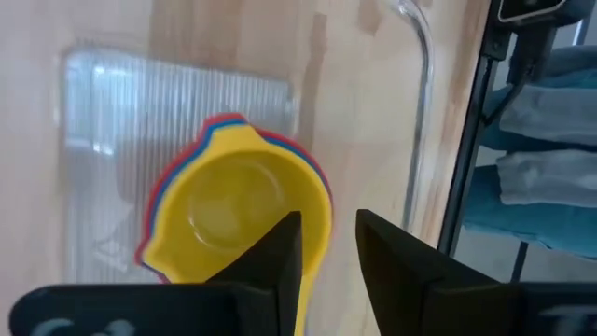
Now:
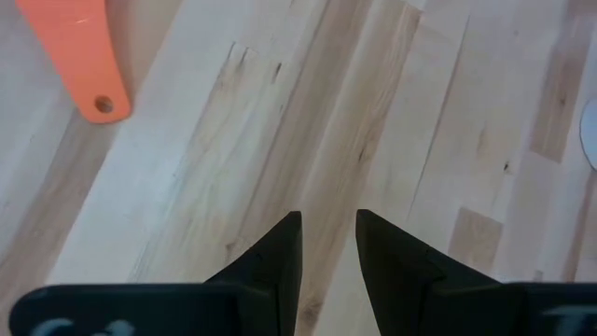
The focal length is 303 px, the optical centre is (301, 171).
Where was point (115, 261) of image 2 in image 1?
out of view
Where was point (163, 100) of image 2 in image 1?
out of view
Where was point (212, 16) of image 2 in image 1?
out of view
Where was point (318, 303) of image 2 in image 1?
out of view
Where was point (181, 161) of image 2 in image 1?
out of view
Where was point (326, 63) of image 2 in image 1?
out of view
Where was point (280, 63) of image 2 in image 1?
out of view
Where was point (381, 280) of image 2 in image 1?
on the gripper
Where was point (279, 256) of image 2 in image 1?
on the gripper
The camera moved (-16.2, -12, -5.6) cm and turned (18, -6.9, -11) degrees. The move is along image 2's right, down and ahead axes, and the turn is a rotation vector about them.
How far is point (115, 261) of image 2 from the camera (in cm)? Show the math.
In image 1: out of view, so can't triangulate
Depth by eye ~ 19.4 cm
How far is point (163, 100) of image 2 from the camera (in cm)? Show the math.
In image 1: out of view, so can't triangulate
Depth by eye ~ 20.8 cm
